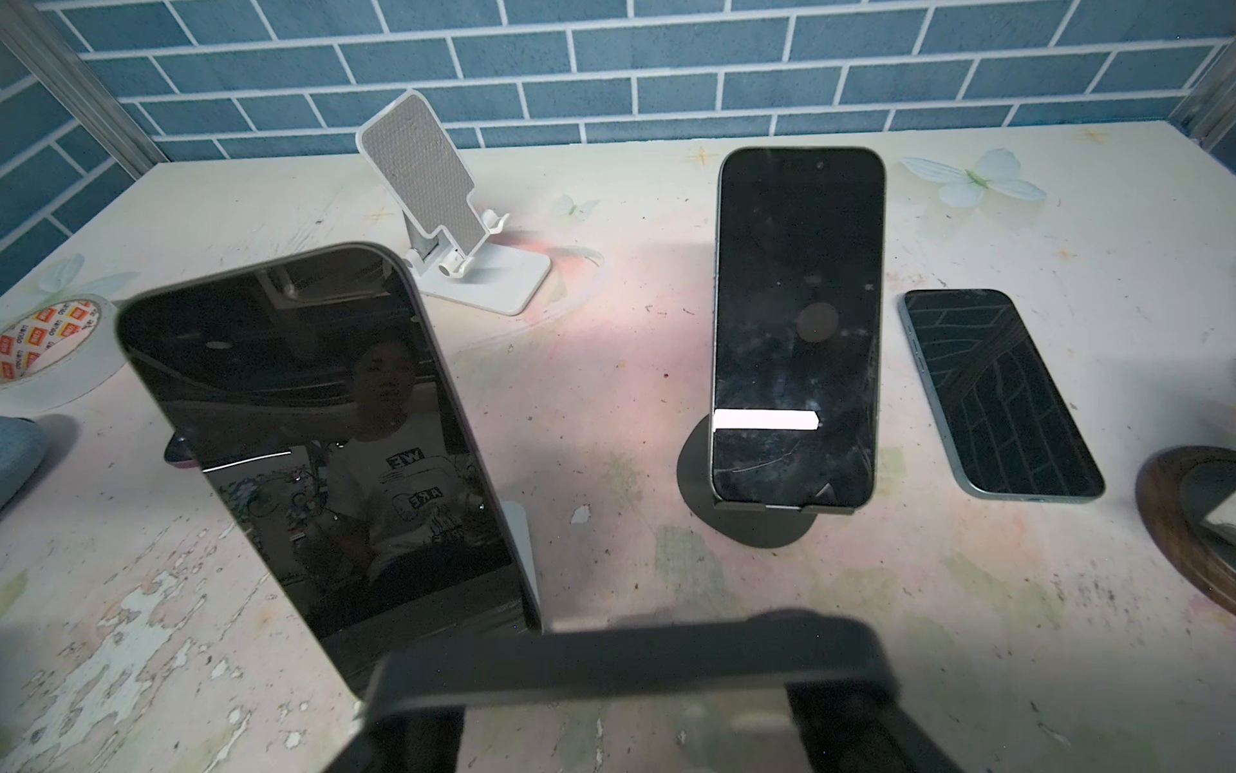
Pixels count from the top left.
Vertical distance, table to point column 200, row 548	0.0 cm
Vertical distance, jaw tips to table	13.2 cm
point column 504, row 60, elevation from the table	6.6 cm
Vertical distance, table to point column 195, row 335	16.4 cm
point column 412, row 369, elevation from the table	14.5 cm
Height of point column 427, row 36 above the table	8.9 cm
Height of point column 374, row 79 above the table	5.5 cm
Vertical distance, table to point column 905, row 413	0.0 cm
